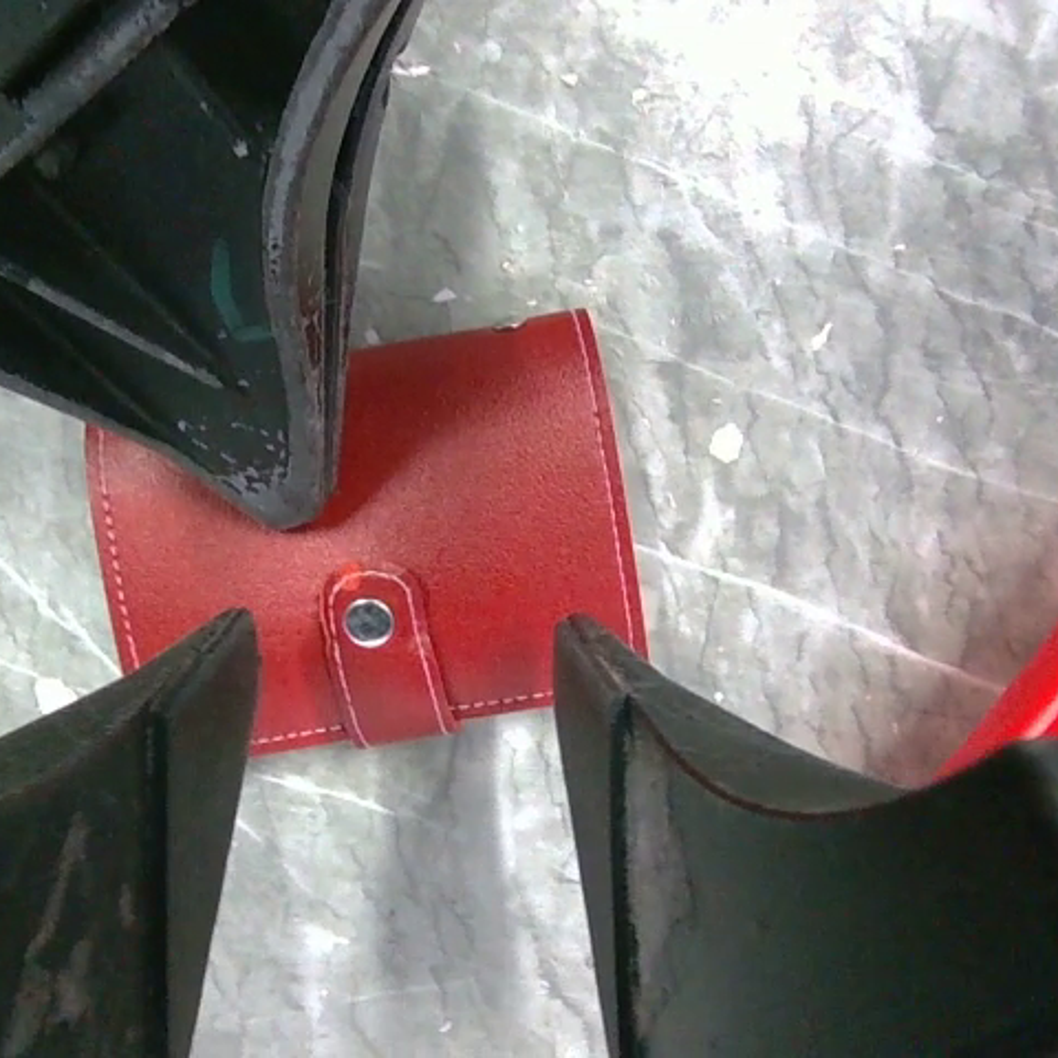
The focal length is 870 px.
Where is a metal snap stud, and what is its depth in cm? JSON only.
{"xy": [369, 622], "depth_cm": 16.8}
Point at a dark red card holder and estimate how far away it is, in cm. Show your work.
Position in the image: (472, 527)
Opposite edges: (109, 594), (625, 501)
Size in pixels = √((625 − 109)² + (594 − 501)²) = 524 px
Physical size ≈ 10.5 cm
Distance = focal length × physical size / size in pixels = 870 × 10.5 / 524 = 17.4 cm
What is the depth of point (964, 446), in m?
0.185
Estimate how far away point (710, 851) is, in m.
0.066
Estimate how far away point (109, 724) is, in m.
0.097
